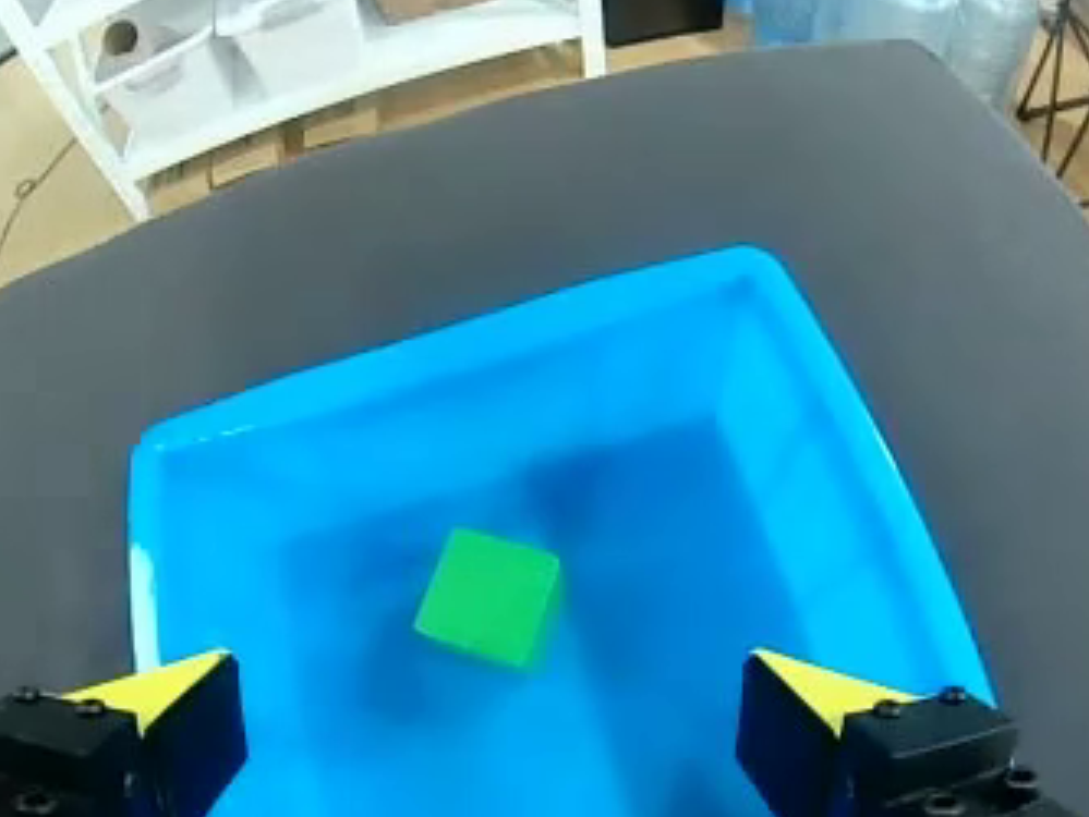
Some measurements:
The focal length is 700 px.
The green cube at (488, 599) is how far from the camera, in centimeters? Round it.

about 17 centimeters

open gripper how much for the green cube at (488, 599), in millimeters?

about 30 millimeters

